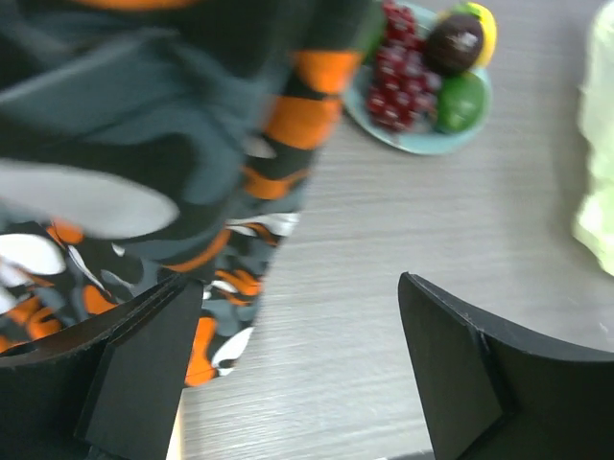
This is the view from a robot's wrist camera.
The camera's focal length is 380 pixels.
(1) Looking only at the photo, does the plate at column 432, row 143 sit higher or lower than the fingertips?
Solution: Higher
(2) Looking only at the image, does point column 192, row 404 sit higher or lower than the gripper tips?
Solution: Lower
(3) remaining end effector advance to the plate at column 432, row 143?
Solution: 0.289 m
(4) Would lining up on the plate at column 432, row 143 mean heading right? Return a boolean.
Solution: True
